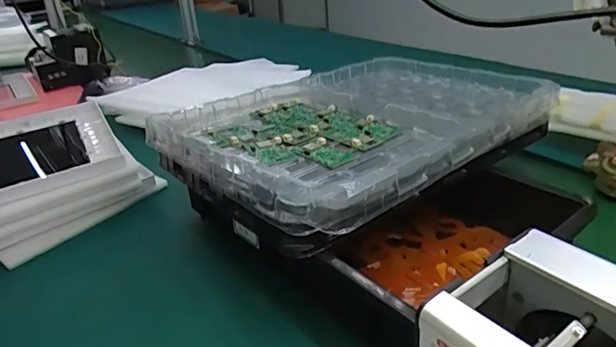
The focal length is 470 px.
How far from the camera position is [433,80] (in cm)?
78.1

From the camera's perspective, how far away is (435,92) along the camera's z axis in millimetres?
731

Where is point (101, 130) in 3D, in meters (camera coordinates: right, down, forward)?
(-0.439, -0.090, 1.001)

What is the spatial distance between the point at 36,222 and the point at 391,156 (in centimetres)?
54.0

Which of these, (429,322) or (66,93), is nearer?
(429,322)

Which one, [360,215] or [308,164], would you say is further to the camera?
[308,164]

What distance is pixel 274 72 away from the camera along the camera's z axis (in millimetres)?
1572

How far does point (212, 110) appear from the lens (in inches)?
26.53

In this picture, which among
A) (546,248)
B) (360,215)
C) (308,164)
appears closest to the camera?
(546,248)

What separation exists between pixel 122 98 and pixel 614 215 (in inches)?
49.01

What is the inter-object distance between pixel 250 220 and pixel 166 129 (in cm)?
17.5

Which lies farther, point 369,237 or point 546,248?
point 369,237

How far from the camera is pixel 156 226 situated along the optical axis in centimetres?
70.1

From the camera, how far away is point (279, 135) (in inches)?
22.06

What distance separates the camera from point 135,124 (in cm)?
121.7

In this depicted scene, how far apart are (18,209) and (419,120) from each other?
57.9 centimetres

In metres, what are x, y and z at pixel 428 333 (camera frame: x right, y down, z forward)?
(0.073, 0.096, 0.284)

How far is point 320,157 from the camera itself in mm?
502

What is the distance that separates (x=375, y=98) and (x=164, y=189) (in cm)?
39.8

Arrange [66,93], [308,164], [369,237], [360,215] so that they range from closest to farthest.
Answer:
[360,215]
[308,164]
[369,237]
[66,93]

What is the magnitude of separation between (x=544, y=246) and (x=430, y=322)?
106mm

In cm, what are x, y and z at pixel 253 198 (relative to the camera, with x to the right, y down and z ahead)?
(-5.3, 2.4, 46.2)

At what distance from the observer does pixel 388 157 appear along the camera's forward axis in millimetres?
492
